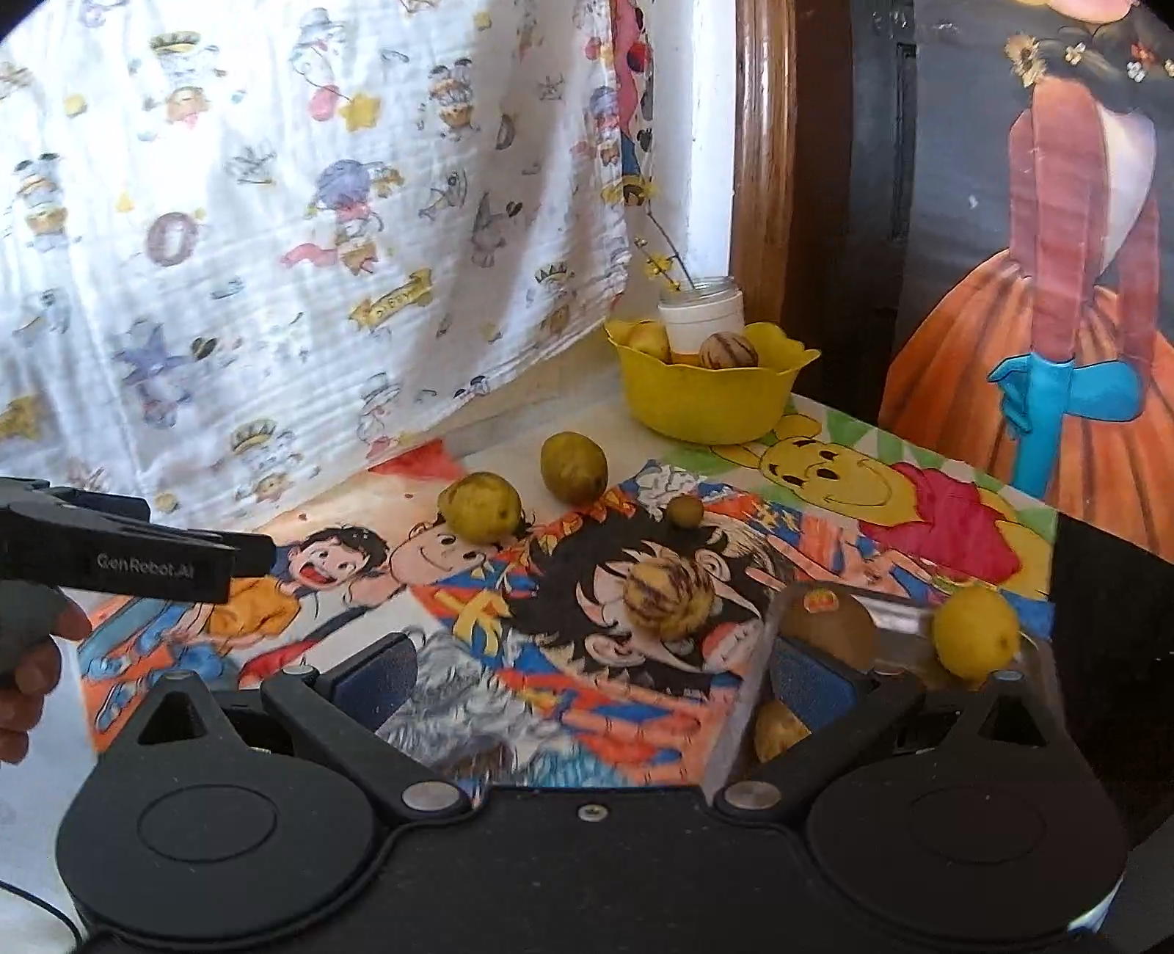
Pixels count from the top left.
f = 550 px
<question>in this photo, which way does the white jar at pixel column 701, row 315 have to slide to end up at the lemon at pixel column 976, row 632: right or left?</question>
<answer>Right.</answer>
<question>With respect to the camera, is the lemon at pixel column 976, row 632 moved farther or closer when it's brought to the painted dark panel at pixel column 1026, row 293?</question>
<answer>Farther.</answer>
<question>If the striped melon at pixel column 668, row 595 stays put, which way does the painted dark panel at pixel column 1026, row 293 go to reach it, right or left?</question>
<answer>Left.</answer>
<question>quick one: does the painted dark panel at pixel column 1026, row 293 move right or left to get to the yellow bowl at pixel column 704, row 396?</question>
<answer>Left.</answer>
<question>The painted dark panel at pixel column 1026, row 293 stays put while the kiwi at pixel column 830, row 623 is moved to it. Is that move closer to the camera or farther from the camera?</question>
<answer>Farther.</answer>
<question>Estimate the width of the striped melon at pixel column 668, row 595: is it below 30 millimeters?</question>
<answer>No.</answer>
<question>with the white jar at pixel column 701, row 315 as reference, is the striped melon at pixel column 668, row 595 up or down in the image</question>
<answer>Down.</answer>
